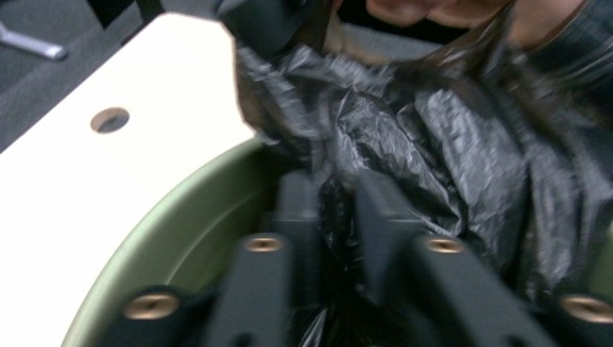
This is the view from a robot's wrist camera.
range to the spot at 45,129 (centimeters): 40.2
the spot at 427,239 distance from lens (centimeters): 7.1
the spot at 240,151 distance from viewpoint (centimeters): 13.3
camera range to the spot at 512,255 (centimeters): 11.3
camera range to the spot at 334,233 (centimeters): 10.7
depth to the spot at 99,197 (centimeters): 34.8
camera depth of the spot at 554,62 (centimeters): 20.5
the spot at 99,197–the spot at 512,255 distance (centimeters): 38.6
